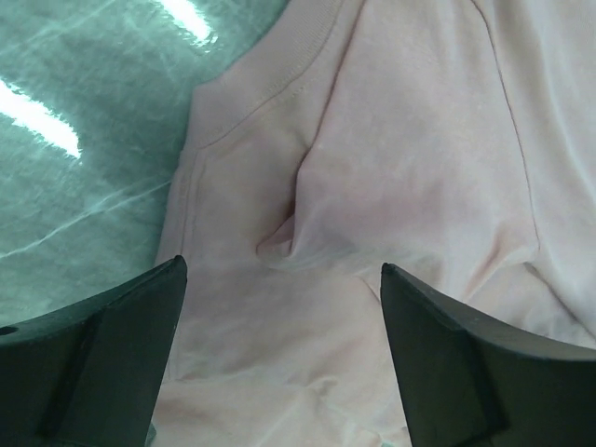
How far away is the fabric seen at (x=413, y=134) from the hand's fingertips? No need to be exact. 11 centimeters
